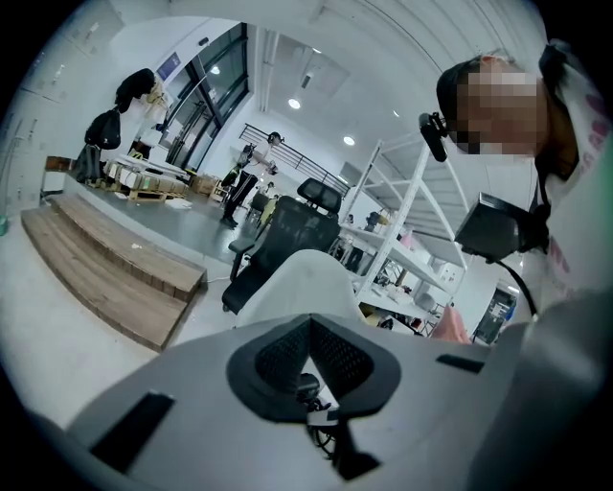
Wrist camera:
Between the point at 285,126 and the point at 291,211, the one that lies farther from the camera is the point at 285,126.
The camera is separated from the point at 220,285 by 109 cm.
Relative to the camera, the point at 198,225 sits at a depth of 150 cm.
Looking through the camera, the point at 309,159 is about 615 cm away.
Seen from the camera, the point at 253,114 lies at a depth of 496 cm.
Looking through the camera, the point at 363,268 is about 413 cm away.
The estimated distance from the point at 363,268 to the point at 220,285 is 388 cm.
